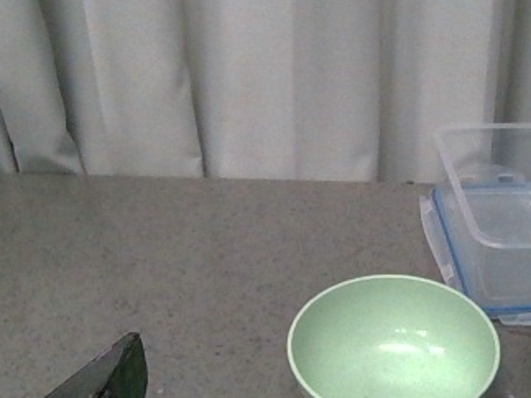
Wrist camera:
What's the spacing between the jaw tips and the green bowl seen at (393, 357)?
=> Distance is 37.5 centimeters.
